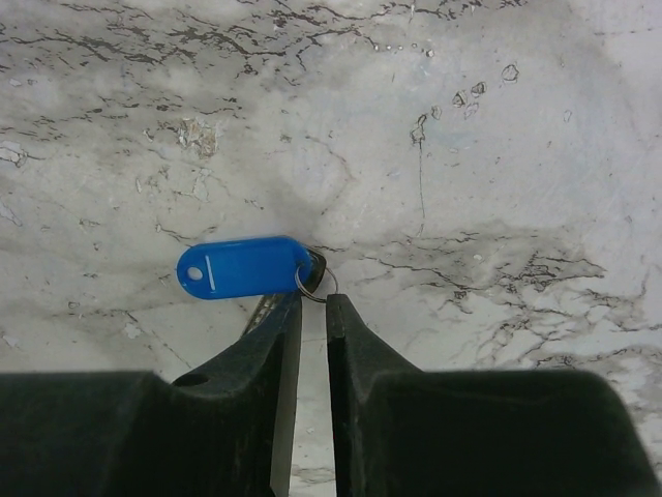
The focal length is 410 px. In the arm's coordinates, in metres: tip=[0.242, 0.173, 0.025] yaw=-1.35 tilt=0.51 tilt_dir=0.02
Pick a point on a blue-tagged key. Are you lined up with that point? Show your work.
Blue-tagged key: pixel (256, 266)
Spot straight below the gripper: (312, 287)
Offset right in the image ≈ -0.020 m
Offset up in the image ≈ 0.012 m
Image right, in the arm's axes = (cos(yaw), sin(yaw)) = (cos(-1.35), sin(-1.35)) = (0.219, -0.976)
Image up, in the arm's axes = (-sin(yaw), cos(yaw)) = (0.976, 0.219)
Move = offset right · image right + offset up · image up = -0.020 · (0.219, -0.976) + 0.012 · (0.976, 0.219) = (0.007, 0.022) m
New position = tip + move = (0.242, 0.173) + (0.007, 0.022) = (0.249, 0.195) m
Distance to move = √(0.007² + 0.022²) = 0.023 m
Lined up (within 0.02 m)? 0.023 ≥ 0.02, so no
